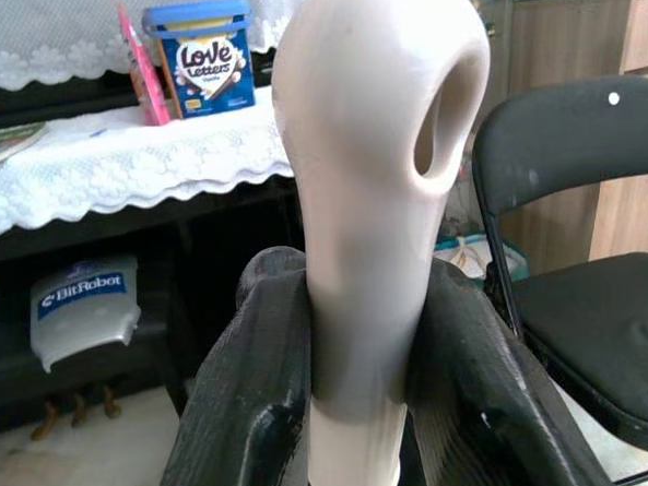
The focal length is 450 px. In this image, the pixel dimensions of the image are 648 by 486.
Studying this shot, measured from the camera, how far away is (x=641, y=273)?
82.5 centimetres

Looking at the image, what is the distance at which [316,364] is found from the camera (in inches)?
3.26

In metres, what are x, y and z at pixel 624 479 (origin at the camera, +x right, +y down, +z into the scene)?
(0.501, 0.396, 0.745)

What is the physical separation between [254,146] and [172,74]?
17.8 centimetres

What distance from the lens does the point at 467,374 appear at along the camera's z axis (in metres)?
0.060

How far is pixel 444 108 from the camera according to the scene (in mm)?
63

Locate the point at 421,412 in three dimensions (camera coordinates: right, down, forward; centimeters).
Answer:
(1.6, 2.8, 7.4)

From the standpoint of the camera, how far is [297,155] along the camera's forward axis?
0.212 feet

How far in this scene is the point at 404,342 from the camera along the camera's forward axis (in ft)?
0.249

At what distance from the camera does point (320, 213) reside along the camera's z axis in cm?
6.6

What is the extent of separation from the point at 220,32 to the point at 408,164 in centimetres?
75.5

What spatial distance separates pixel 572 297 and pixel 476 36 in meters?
0.843

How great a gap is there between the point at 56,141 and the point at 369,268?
815 millimetres

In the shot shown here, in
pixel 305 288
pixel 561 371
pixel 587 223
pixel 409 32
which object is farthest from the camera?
pixel 587 223

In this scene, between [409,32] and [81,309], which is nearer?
[409,32]

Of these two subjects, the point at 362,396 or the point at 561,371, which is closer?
the point at 362,396

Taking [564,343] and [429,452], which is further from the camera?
[564,343]

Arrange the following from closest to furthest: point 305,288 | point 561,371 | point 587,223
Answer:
point 305,288, point 561,371, point 587,223

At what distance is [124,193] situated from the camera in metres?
0.700

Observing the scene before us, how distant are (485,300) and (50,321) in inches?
32.82

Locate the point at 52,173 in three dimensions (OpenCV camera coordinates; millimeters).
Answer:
(-410, -106, 669)

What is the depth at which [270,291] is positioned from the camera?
78mm
